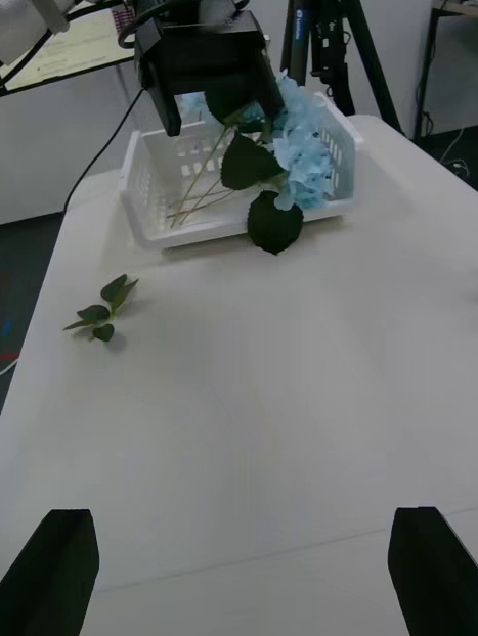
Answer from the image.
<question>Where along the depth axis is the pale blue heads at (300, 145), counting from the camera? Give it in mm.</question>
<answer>555mm or so.</answer>
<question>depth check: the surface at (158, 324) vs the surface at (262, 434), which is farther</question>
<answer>The more distant is the surface at (158, 324).</answer>
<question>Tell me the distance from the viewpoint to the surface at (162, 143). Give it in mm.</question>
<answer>Approximately 754mm.</answer>
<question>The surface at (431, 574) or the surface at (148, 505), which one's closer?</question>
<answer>The surface at (431, 574) is closer.</answer>
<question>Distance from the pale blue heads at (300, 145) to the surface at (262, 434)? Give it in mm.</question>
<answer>I'd say 391mm.</answer>
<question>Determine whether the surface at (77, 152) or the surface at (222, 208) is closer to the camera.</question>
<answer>The surface at (222, 208), I think.</answer>
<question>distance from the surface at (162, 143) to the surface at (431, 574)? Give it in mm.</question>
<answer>Best guess: 794mm.</answer>
